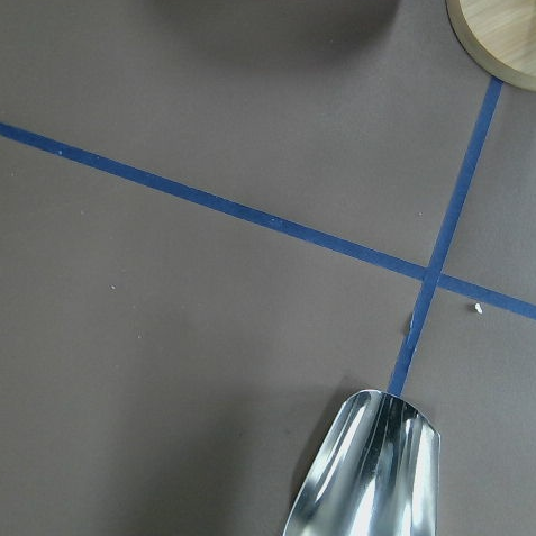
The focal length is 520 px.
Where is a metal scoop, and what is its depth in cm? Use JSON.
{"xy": [371, 482], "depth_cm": 34.3}
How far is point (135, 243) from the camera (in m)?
0.377
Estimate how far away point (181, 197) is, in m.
0.380
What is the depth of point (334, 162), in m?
0.384
